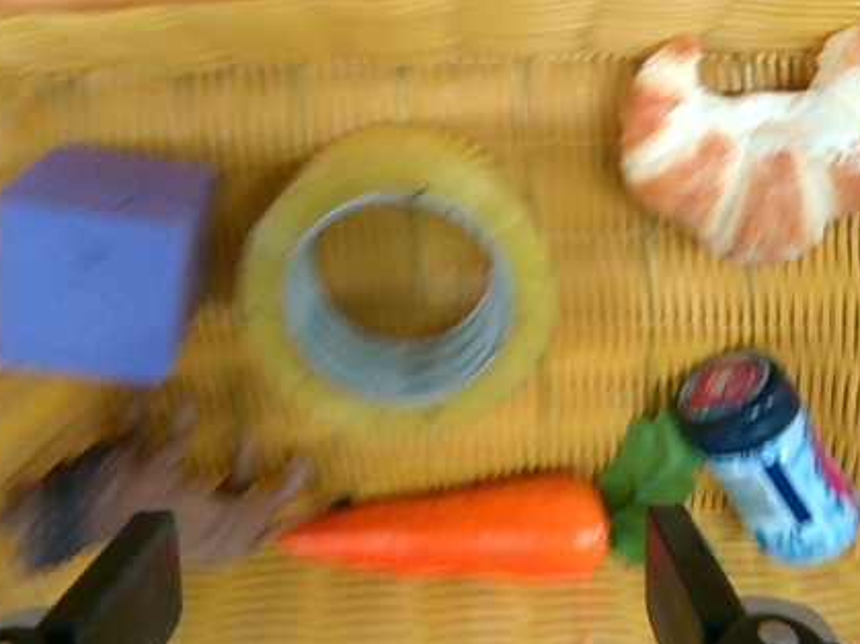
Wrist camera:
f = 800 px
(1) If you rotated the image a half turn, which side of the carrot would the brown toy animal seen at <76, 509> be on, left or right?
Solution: right
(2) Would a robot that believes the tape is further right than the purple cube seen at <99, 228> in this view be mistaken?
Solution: no
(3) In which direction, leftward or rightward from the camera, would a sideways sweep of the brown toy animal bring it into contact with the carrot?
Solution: rightward
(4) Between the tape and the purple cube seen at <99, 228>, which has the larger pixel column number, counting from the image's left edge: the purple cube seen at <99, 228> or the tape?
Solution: the tape
